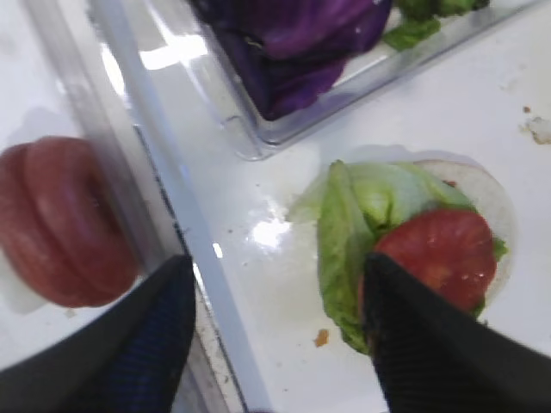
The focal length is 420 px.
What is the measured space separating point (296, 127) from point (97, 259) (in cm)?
11.3

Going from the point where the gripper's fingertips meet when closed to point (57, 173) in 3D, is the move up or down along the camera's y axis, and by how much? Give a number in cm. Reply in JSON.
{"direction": "up", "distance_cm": 3.3}

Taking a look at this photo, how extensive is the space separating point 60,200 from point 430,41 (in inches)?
7.39

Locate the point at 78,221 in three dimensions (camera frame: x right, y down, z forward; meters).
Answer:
(-0.081, 0.014, 0.173)

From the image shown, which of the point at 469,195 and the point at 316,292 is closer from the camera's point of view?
the point at 469,195

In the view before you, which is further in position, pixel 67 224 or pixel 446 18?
pixel 446 18

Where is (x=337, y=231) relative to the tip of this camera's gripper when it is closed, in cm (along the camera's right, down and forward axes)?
(3.0, -0.5, 9.5)

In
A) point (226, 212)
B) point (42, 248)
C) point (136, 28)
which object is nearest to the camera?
point (42, 248)

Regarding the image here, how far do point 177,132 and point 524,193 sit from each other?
0.19 metres

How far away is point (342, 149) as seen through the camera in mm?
224

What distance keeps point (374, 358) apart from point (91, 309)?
184mm

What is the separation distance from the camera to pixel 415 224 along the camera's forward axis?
20.0cm

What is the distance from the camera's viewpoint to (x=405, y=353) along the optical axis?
86mm

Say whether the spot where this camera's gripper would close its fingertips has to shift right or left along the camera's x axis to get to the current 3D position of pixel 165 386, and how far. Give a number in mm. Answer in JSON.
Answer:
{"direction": "left", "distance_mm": 25}

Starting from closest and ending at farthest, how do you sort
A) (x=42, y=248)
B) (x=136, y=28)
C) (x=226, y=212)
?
(x=42, y=248) → (x=136, y=28) → (x=226, y=212)

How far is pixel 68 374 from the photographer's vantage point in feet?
0.21

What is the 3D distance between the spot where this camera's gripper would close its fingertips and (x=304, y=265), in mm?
119

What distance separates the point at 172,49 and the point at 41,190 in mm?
90

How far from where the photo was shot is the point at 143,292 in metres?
0.09

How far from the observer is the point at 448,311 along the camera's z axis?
0.278 feet

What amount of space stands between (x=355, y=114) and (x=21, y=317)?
213mm

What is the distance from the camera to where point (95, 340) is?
0.07 metres

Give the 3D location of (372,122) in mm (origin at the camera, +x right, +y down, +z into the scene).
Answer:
(50, -34, 222)

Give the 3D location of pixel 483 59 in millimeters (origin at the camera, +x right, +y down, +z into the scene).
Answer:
(106, -65, 218)

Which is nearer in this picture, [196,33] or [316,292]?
[196,33]

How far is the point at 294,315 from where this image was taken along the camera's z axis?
24.4cm

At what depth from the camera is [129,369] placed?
0.232ft
